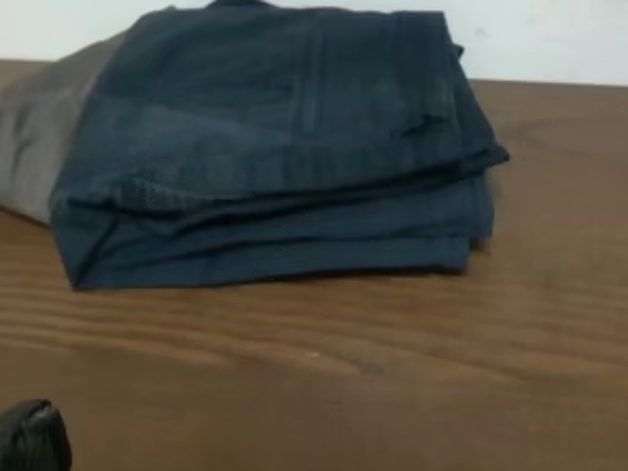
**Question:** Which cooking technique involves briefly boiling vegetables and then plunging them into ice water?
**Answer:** Blanching

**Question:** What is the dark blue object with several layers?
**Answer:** Folded fabric, likely a garment

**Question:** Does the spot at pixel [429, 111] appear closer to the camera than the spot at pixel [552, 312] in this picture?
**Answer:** no

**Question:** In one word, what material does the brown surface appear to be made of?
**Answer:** Wood

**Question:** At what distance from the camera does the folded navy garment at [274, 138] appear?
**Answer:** around 40.3 centimeters

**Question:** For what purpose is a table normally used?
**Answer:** Supporting objects

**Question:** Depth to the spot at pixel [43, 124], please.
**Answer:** around 43.5 centimeters

